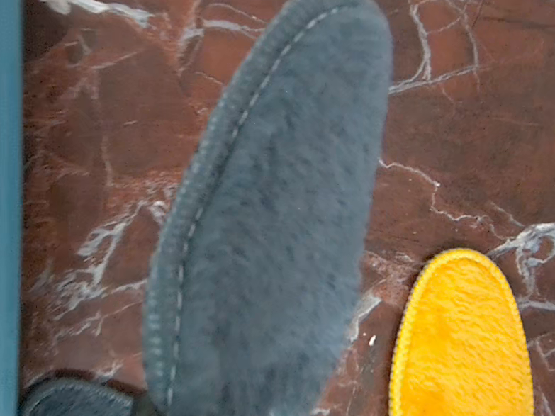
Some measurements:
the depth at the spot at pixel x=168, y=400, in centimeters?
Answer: I'd estimate 8.2 centimeters.
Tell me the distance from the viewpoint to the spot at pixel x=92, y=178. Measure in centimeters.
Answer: About 25.1 centimeters from the camera.
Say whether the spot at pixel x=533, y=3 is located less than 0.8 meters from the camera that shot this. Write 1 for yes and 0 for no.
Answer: 1
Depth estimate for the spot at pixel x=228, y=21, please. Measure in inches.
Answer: About 10.5 inches from the camera.
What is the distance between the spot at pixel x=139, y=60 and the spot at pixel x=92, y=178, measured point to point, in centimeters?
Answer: My estimate is 6.8 centimeters.
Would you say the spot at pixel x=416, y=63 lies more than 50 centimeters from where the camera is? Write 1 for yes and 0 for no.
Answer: 0
